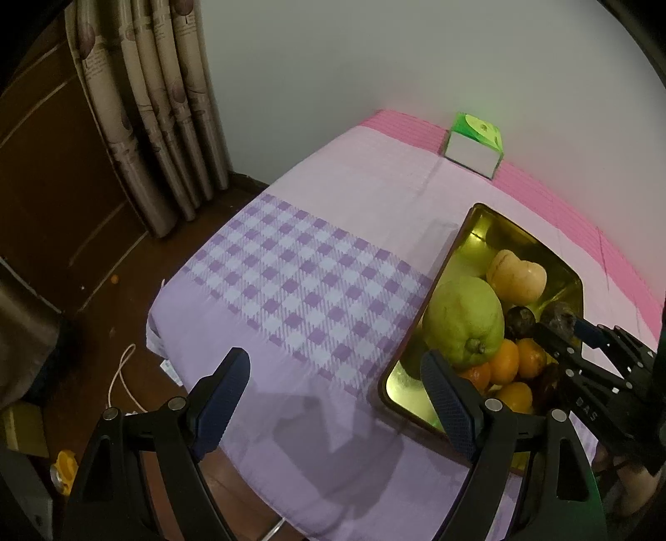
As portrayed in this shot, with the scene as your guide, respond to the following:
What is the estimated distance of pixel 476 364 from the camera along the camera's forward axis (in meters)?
0.146

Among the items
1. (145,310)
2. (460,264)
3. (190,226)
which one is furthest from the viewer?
(190,226)

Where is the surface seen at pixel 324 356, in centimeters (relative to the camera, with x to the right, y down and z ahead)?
(-0.8, 6.1, 20.4)

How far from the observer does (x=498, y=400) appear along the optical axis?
0.069 meters

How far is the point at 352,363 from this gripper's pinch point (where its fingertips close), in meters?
0.080

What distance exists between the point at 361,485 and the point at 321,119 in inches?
29.10

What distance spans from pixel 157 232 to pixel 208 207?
0.826 ft

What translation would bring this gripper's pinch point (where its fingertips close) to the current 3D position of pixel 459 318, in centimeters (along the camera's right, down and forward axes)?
(7.6, -1.3, 1.1)

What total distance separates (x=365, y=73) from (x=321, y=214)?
16.55 inches

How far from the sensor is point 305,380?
0.193 m

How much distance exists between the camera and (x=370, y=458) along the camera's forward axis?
0.532 ft

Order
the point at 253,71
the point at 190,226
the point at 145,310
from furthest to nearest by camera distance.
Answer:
the point at 190,226 > the point at 145,310 > the point at 253,71

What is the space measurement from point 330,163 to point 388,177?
84 millimetres

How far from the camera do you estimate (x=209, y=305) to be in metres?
0.222

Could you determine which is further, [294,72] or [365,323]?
[294,72]

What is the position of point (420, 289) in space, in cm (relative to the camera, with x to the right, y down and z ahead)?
(8.4, 0.7, 23.9)

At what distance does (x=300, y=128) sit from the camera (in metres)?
0.650

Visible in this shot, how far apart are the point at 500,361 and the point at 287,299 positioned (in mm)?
197

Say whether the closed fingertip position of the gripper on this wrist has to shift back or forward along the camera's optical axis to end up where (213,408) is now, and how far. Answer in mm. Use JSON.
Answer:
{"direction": "back", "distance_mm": 59}

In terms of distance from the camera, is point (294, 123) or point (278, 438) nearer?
point (278, 438)

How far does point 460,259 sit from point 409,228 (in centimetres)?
6.8

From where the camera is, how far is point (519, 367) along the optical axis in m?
0.179

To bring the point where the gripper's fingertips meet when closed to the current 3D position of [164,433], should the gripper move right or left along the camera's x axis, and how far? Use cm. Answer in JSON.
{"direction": "left", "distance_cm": 5.0}

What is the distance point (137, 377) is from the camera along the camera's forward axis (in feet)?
2.013

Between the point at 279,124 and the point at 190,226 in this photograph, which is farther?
the point at 190,226

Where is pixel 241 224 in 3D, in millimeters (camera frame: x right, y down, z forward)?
(-105, -65, 271)

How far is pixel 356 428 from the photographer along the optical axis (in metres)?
0.175
